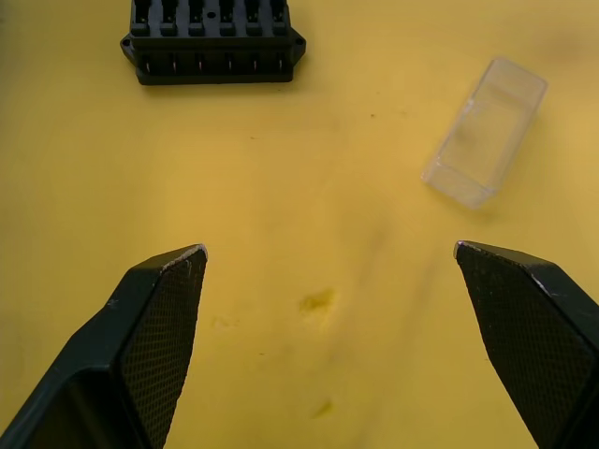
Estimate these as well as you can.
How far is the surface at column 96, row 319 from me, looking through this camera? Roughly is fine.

about 6 centimetres

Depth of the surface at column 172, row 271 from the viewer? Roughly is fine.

about 8 centimetres

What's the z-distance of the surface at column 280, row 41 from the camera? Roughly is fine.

about 20 centimetres

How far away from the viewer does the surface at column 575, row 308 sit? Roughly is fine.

about 6 centimetres

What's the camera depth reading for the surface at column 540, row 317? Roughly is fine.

about 7 centimetres

